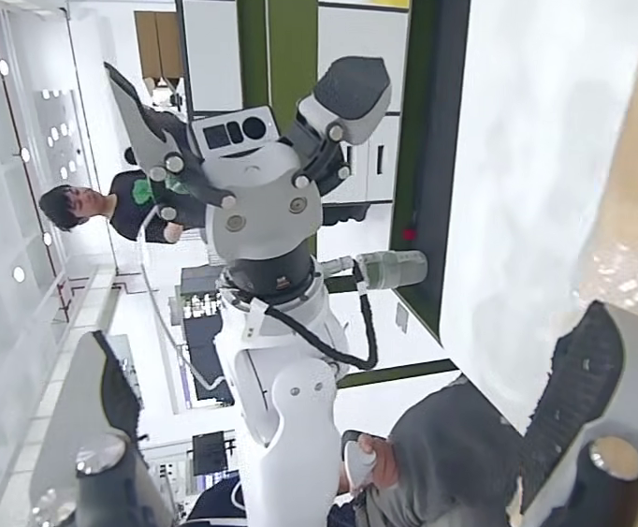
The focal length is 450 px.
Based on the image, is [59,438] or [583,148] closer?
[59,438]

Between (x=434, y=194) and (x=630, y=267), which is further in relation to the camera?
(x=434, y=194)

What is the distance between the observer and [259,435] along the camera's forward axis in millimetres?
346

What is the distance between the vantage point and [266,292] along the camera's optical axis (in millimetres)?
287

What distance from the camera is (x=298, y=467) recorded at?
1.152ft

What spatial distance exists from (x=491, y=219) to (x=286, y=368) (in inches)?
9.45

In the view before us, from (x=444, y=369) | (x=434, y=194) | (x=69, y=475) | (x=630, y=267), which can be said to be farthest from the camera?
(x=434, y=194)

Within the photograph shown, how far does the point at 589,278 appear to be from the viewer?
0.404 ft

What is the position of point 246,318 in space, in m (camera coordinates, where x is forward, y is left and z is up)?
(0.282, 0.048, -0.035)

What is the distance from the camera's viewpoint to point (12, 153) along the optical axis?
6.22 m

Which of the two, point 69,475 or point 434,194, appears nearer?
point 69,475

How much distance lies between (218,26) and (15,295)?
19.530 ft

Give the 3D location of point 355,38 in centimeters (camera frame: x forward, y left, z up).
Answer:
(149.4, -10.8, 72.5)

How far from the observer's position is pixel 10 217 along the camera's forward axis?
606.3 cm

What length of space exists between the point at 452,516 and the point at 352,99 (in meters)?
0.60

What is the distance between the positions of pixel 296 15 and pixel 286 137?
255 millimetres

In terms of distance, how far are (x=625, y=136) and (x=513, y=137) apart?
0.939ft

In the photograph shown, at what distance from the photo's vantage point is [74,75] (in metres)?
6.01

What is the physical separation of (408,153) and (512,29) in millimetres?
539

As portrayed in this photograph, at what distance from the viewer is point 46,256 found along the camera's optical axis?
21.169 feet

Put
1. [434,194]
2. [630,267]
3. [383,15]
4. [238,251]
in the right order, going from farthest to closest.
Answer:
[383,15] > [434,194] > [238,251] > [630,267]

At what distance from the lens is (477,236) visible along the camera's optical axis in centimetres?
44.4

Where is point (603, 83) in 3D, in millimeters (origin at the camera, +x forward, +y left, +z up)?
(280, -183, 118)
